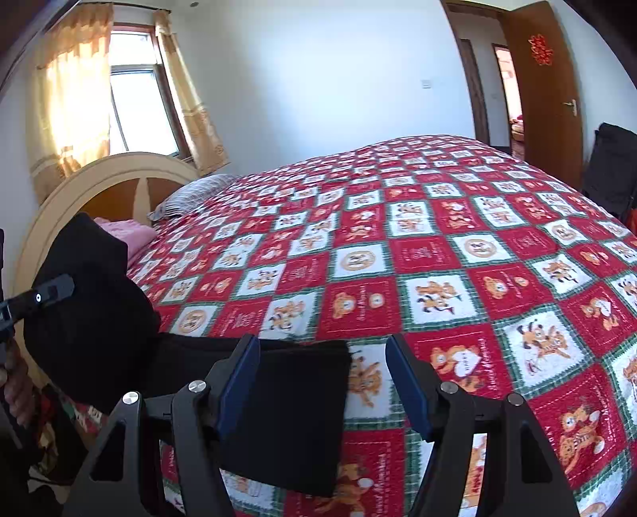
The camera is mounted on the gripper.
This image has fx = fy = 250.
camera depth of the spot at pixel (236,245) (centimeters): 53
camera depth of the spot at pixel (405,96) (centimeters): 155
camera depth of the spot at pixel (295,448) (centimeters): 16
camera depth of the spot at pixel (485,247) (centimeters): 29
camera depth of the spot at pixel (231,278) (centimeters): 42
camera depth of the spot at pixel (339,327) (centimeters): 26
